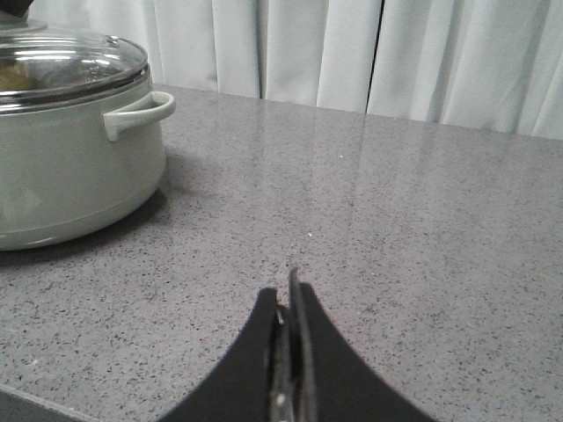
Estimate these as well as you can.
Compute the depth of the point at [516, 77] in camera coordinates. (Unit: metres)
0.68 m.
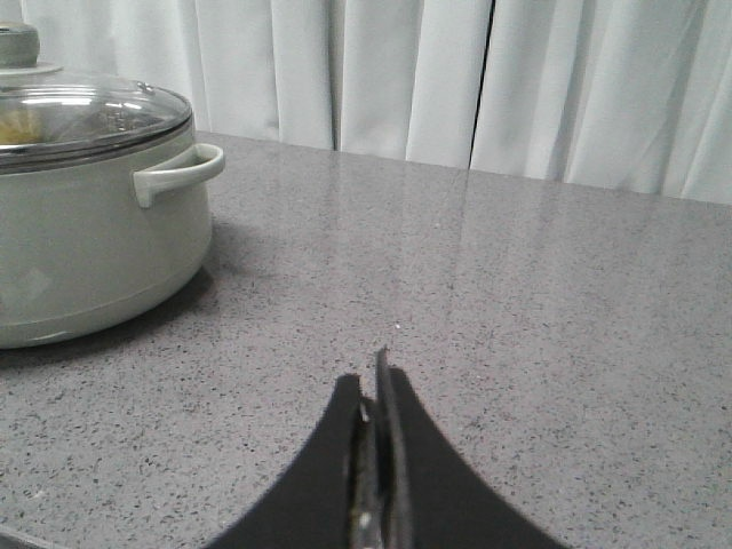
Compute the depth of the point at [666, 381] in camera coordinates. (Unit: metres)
0.39 m.
